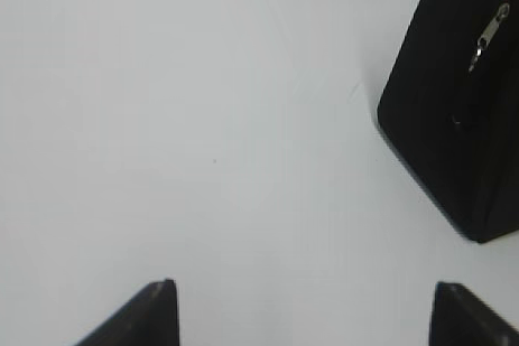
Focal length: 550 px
In this image, the depth of the bag at x=517, y=104 is roughly 33.5cm.
The lateral correction needed for the bag at x=517, y=104 is to the right.
